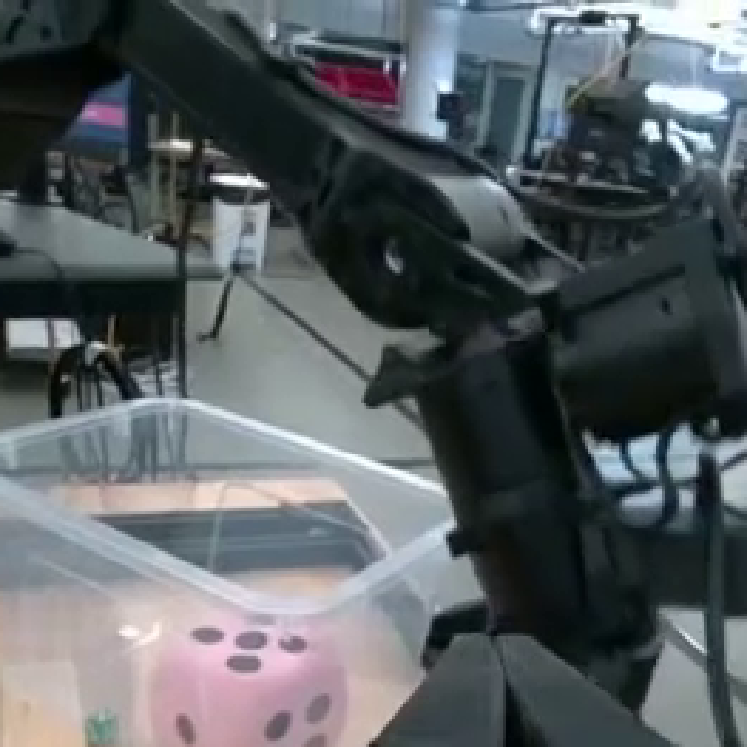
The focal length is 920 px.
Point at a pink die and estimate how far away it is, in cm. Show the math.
Position in the image: (251, 685)
Opposite edges: (151, 710), (345, 710)
Size in pixels = 345 - 151 = 194 px
True size: about 10.0 cm
Depth = focal length * true size / size in pixels = 920 * 10.0 / 194 = 47.4 cm
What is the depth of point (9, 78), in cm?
43.0
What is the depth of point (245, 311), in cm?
514.3
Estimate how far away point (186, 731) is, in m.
0.47
